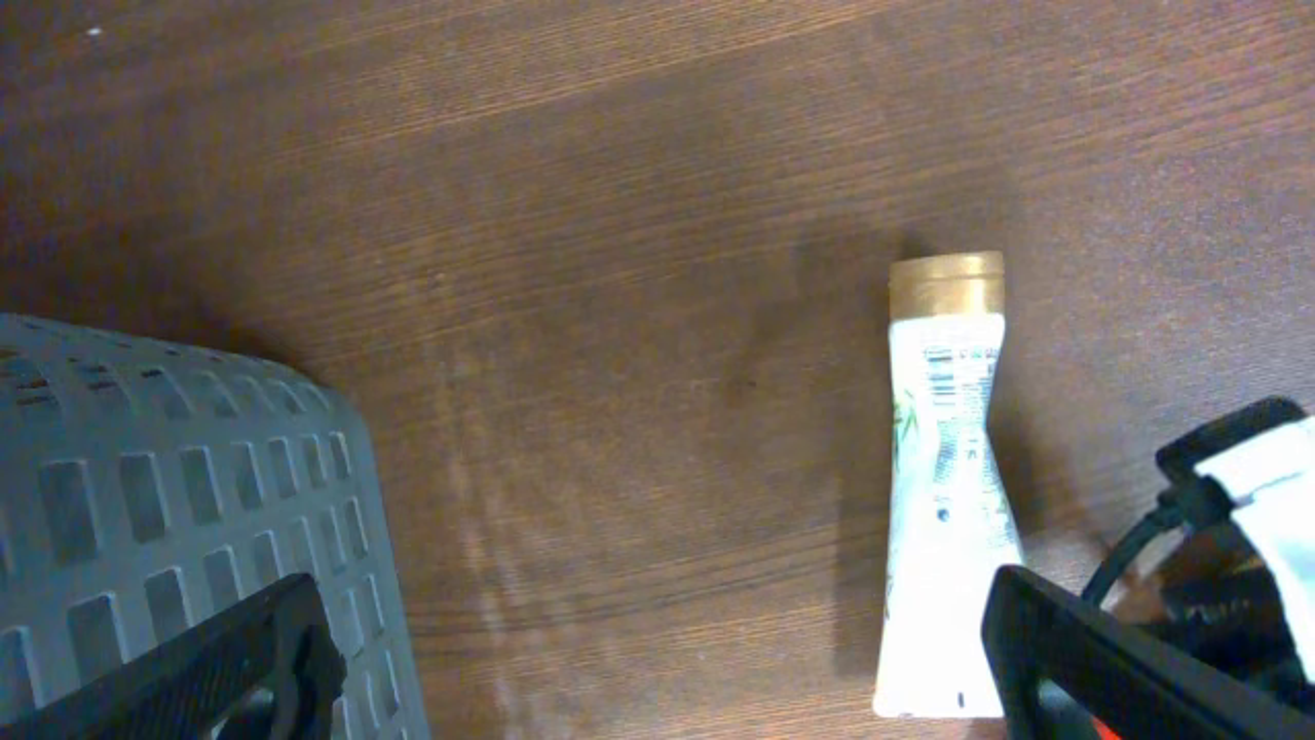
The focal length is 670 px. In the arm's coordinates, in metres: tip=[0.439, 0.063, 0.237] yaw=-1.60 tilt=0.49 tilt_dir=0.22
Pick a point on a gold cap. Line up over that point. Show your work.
Gold cap: pixel (952, 284)
Spot straight below the gripper: (720, 449)
Offset right in the picture: about 0.102 m
Offset up in the picture: about 0.078 m
Picture right, in the arm's axes = (cos(yaw), sin(yaw)) = (cos(-1.60), sin(-1.60)) = (-0.029, -1.000)
Picture up, in the arm's axes = (-sin(yaw), cos(yaw)) = (1.000, -0.029)
Move = offset right * picture right + offset up * picture up = 0.102 * (-0.029, -1.000) + 0.078 * (1.000, -0.029) = (0.075, -0.104) m
New position = tip + move = (0.439, 0.063) + (0.075, -0.104) = (0.514, -0.041) m
Distance to move = sqrt(0.075^2 + (-0.104)^2) = 0.128 m
Lined up to begin with (within 0.02 m)? 0.128 >= 0.02, so no
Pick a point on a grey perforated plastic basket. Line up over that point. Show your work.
Grey perforated plastic basket: pixel (190, 479)
Spot straight below the gripper: (720, 449)
Offset right in the picture: about -0.165 m
Offset up in the picture: about -0.001 m
Picture right, in the arm's axes = (cos(yaw), sin(yaw)) = (cos(-1.60), sin(-1.60)) = (-0.029, -1.000)
Picture up, in the arm's axes = (-sin(yaw), cos(yaw)) = (1.000, -0.029)
Move = offset right * picture right + offset up * picture up = -0.165 * (-0.029, -1.000) + (-0.001) * (1.000, -0.029) = (0.004, 0.165) m
New position = tip + move = (0.439, 0.063) + (0.004, 0.165) = (0.443, 0.228) m
Distance to move = sqrt(0.004^2 + 0.165^2) = 0.165 m
Lined up to begin with (within 0.02 m)? 0.165 >= 0.02, so no
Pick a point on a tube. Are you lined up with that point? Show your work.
Tube: pixel (952, 516)
Spot straight below the gripper: (720, 449)
Offset right in the picture: about 0.105 m
Offset up in the picture: about -0.024 m
Picture right, in the arm's axes = (cos(yaw), sin(yaw)) = (cos(-1.60), sin(-1.60)) = (-0.029, -1.000)
Picture up, in the arm's axes = (-sin(yaw), cos(yaw)) = (1.000, -0.029)
Move = offset right * picture right + offset up * picture up = 0.105 * (-0.029, -1.000) + (-0.024) * (1.000, -0.029) = (-0.027, -0.104) m
New position = tip + move = (0.439, 0.063) + (-0.027, -0.104) = (0.412, -0.041) m
Distance to move = sqrt((-0.027)^2 + (-0.104)^2) = 0.107 m
Lined up (within 0.02 m)? 0.107 >= 0.02, so no
